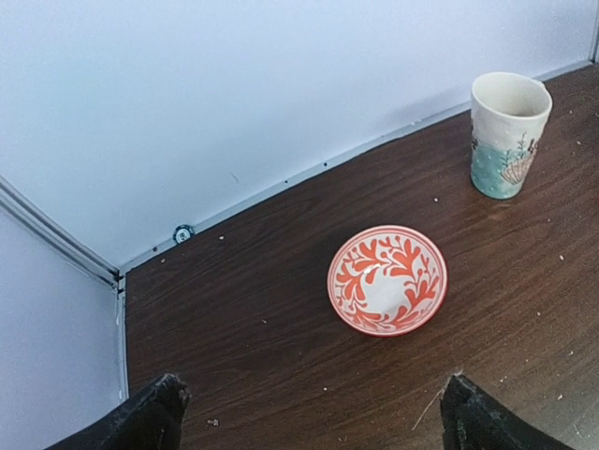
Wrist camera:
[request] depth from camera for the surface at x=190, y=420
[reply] It's about 0.316 m away.
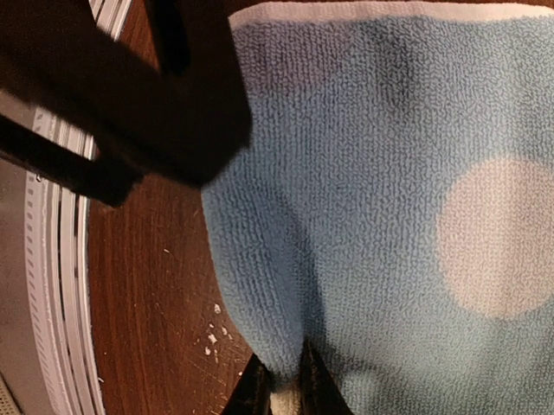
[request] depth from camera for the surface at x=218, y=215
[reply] It's about 0.084 m away.
